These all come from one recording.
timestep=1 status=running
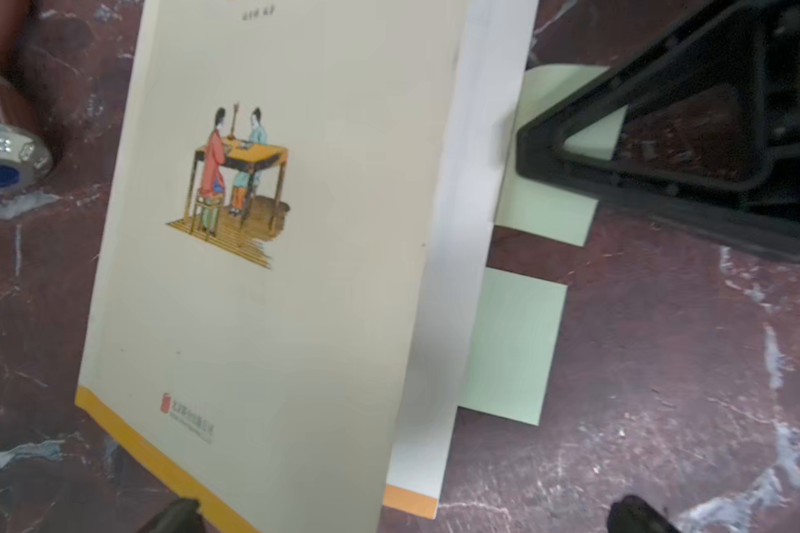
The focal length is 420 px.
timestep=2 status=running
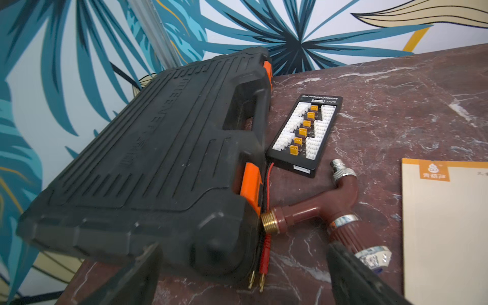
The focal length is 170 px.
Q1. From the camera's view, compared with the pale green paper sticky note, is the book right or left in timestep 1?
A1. Left

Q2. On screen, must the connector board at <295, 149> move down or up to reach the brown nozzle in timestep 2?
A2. Down

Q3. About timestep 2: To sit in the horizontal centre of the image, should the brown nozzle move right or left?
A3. Left

